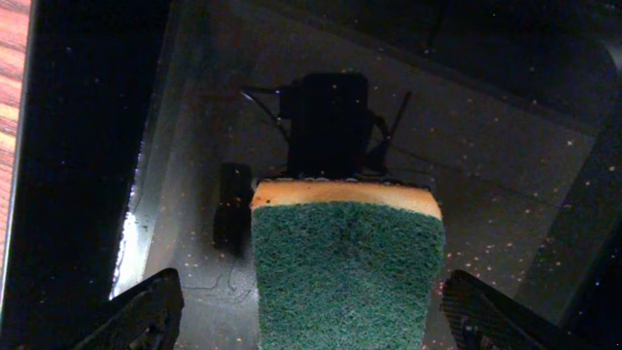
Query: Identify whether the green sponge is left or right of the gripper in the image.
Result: Right.
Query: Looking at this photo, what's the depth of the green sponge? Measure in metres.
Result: Roughly 0.089 m.
